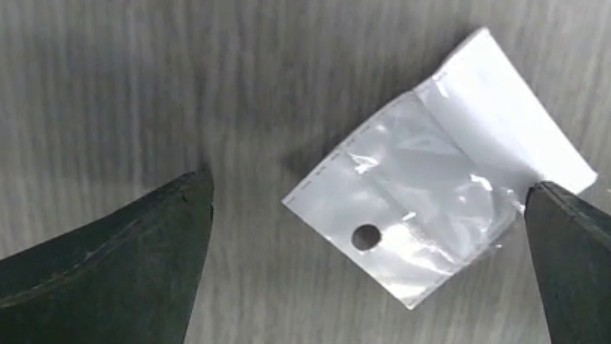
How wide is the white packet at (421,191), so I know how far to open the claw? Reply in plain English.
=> The physical width of the white packet at (421,191) comes out to 6.5 centimetres.
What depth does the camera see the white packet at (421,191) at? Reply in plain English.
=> Relative to the camera, the white packet at (421,191) sits at a depth of 15.6 centimetres.
